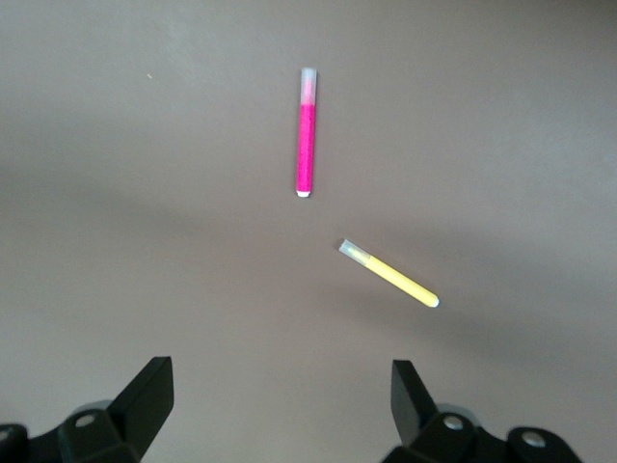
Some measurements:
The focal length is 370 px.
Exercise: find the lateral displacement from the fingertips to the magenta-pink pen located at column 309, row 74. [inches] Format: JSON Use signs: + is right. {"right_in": 0.5}
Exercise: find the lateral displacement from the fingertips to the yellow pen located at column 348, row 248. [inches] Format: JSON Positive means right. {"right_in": 2.2}
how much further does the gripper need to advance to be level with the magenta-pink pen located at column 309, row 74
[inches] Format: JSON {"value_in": 9.6}
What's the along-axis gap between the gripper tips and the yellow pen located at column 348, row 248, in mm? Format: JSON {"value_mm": 272}
